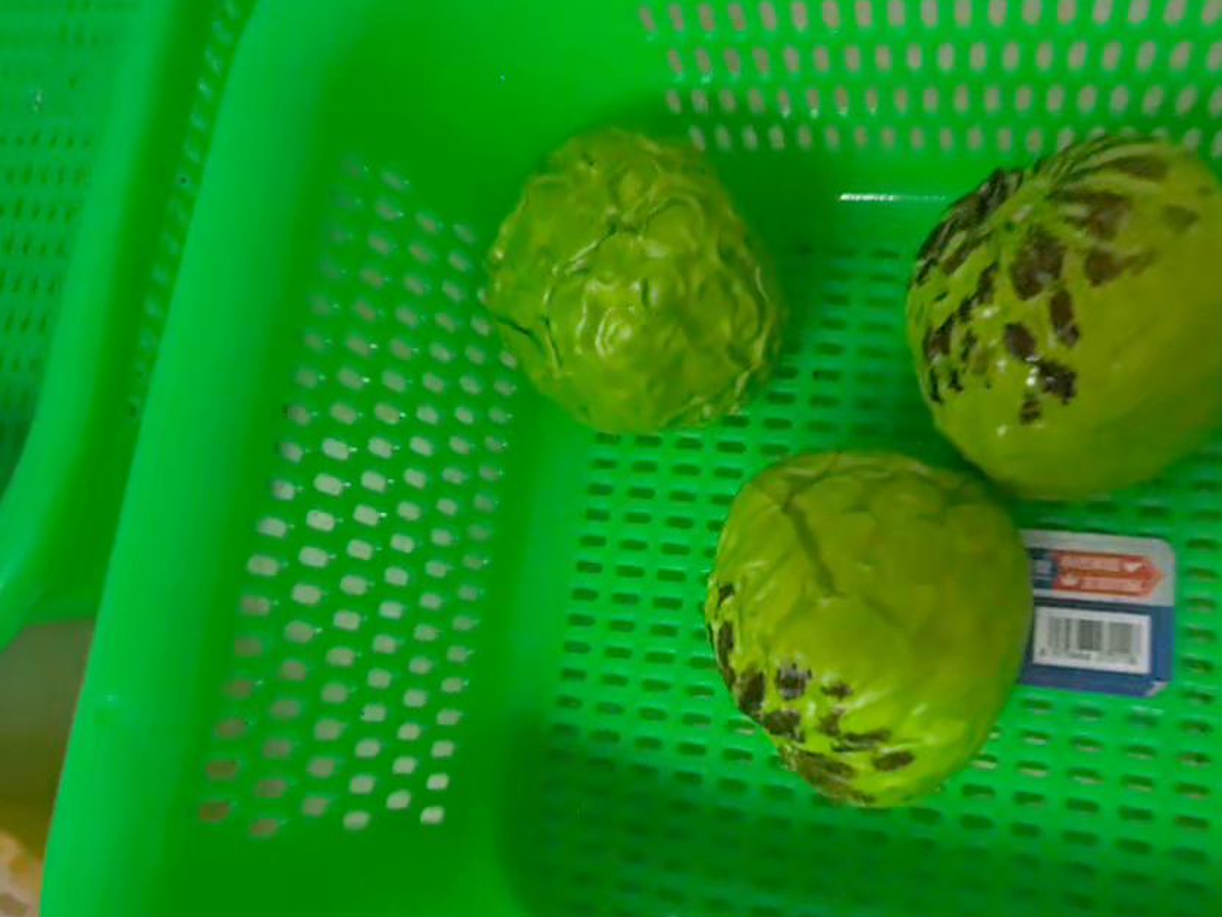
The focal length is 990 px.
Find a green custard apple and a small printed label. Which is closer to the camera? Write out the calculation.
Green custard apple: pixel (874, 594), depth ≈ 18.1 cm
Small printed label: pixel (1099, 644), depth ≈ 23.2 cm
Compare the depths: 18.1 < 23.2
Closer: green custard apple
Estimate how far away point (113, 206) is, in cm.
19.7
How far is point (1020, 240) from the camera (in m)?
0.194
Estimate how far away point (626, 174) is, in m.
0.213
